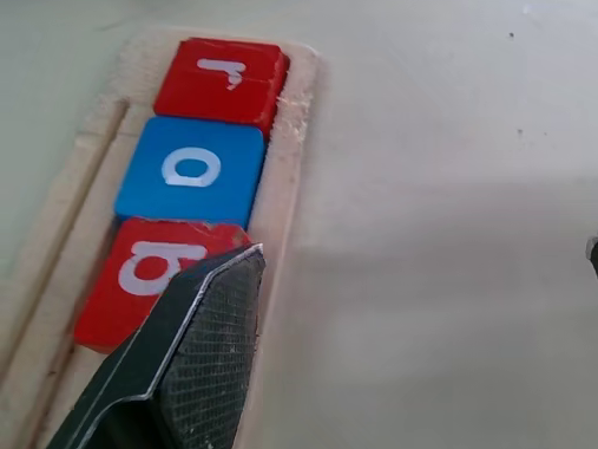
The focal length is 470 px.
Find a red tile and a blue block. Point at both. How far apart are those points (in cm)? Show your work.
Red tile: at (223, 80), depth ≈ 13.6 cm
Blue block: at (194, 169), depth ≈ 12.0 cm
Offset in the image plane ≈ 2.8 cm
Depth offset = 13.6 − 12.0 = 1.6 cm
Straight-line distance = √(offset in the image plane² + depth offset²) = √(2.8² + 1.6²) = 3.2 cm
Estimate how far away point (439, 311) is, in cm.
11.8
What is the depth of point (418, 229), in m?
0.13
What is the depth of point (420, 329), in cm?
11.6
